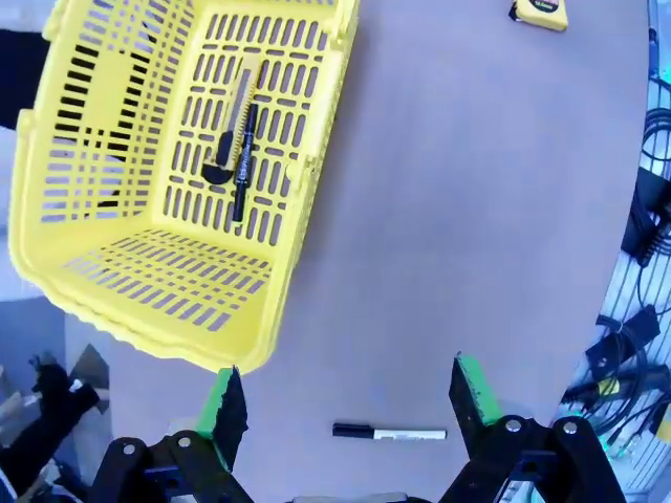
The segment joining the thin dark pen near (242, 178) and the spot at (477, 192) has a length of 24.2 centimeters.
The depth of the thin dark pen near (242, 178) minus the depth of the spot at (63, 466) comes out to -148.5 centimeters.
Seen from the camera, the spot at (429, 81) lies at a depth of 35.4 centimeters.
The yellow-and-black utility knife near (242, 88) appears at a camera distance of 37.0 centimeters.
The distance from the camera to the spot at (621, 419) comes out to 47.2 centimeters.
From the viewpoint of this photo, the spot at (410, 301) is 39.3 centimeters away.
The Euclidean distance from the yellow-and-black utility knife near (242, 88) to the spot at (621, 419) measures 75.6 centimeters.
